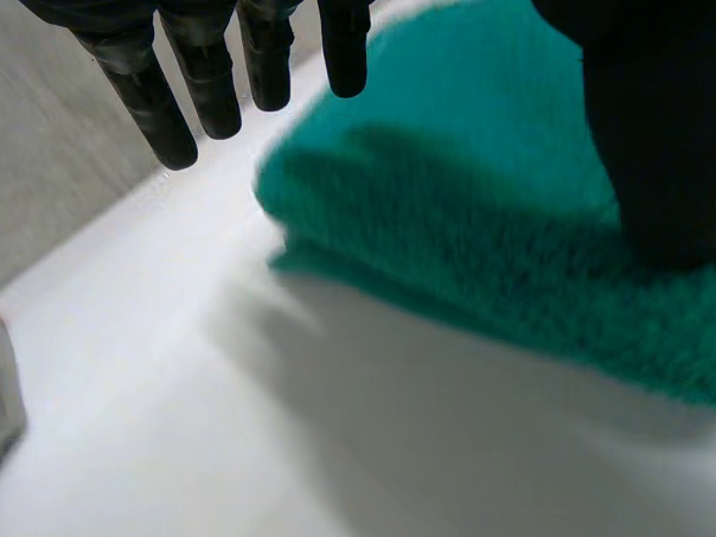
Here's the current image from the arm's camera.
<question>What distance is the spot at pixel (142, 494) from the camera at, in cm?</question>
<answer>16.4cm</answer>
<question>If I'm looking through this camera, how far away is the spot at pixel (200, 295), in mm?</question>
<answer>255mm</answer>
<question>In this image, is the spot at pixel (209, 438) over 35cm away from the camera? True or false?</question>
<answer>False</answer>
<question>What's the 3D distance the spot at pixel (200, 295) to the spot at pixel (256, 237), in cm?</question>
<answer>4.8cm</answer>
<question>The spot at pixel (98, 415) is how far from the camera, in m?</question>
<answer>0.214m</answer>
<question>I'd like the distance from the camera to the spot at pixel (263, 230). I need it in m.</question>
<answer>0.281m</answer>
